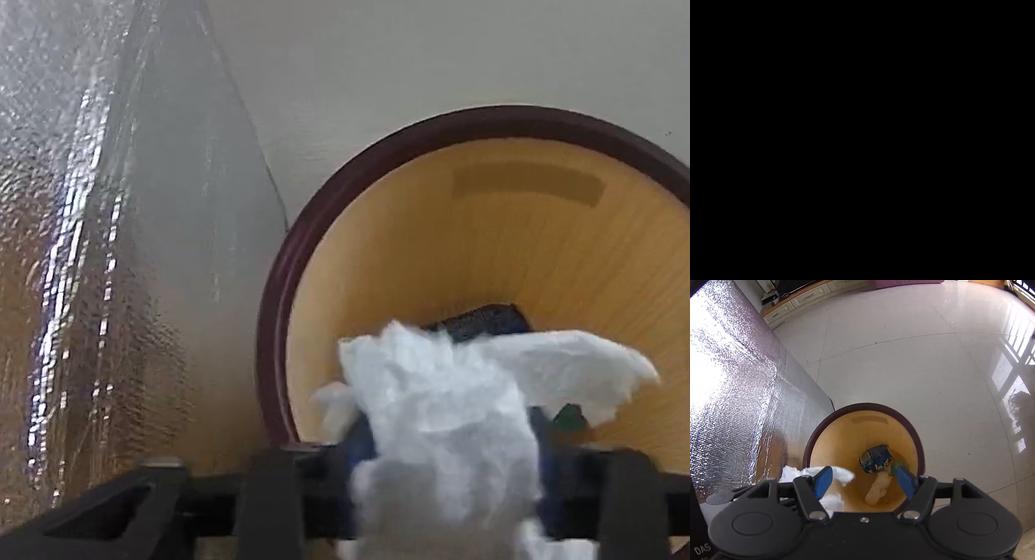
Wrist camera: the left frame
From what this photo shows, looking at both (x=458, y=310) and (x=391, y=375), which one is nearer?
(x=391, y=375)

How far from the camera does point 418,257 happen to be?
0.373 metres

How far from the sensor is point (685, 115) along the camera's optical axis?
1.939 feet

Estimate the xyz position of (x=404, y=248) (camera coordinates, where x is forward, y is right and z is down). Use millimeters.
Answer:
(355, 34, -18)

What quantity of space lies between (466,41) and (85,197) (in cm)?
56.1

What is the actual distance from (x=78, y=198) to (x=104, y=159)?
0.086 ft

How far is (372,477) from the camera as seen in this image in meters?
0.106

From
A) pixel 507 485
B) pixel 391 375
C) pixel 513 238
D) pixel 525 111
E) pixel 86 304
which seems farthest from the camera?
pixel 513 238

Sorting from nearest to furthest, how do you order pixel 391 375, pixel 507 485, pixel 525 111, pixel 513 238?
pixel 507 485 → pixel 391 375 → pixel 525 111 → pixel 513 238

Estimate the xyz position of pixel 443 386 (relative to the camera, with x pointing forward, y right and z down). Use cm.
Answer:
(11.6, 1.8, 2.0)

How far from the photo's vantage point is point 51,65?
172 mm

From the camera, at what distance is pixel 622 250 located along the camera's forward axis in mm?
329

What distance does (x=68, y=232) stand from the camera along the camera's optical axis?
18.2cm

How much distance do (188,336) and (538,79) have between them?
1.665 feet

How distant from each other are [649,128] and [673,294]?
0.354 metres

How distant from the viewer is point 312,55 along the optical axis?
660 millimetres

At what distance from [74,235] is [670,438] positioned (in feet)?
1.042

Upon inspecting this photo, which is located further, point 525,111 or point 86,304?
point 525,111

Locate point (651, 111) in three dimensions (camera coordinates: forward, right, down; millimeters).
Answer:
(596, 327, -186)

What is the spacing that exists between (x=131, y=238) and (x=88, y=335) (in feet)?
0.164

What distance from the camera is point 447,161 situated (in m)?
0.305

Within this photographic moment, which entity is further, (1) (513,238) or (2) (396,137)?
(1) (513,238)

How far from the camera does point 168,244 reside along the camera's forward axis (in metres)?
0.264
